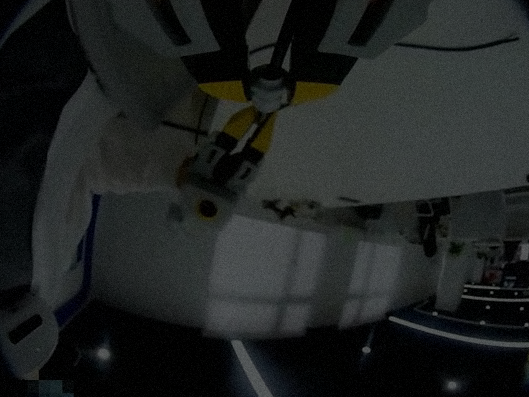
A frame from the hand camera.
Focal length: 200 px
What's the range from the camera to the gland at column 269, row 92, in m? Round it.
About 0.1 m
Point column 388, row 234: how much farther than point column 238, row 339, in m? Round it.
About 1.0 m
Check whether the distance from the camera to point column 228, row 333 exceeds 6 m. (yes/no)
No
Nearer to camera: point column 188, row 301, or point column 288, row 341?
Point column 188, row 301
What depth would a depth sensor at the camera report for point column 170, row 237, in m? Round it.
About 2.2 m
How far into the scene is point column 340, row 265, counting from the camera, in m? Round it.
About 2.9 m
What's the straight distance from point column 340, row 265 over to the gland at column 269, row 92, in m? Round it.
About 3.2 m
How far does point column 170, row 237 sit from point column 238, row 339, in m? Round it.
About 1.7 m
